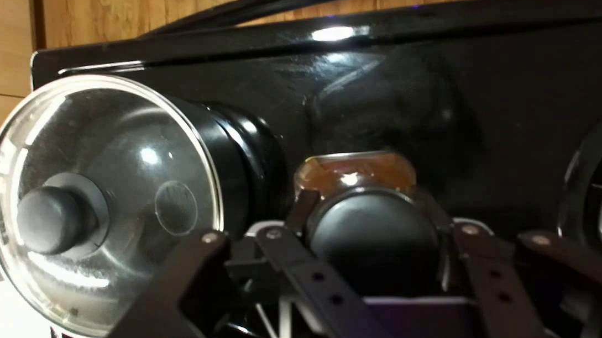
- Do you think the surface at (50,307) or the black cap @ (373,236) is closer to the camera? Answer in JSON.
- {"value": "black cap @ (373,236)"}
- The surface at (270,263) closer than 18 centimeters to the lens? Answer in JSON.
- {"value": true}
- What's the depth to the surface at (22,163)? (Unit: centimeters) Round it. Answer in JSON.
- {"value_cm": 31}
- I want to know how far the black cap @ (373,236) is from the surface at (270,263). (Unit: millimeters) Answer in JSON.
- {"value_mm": 37}
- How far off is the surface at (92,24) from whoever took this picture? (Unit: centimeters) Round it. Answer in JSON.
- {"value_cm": 143}
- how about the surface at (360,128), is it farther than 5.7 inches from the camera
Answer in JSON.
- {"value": true}
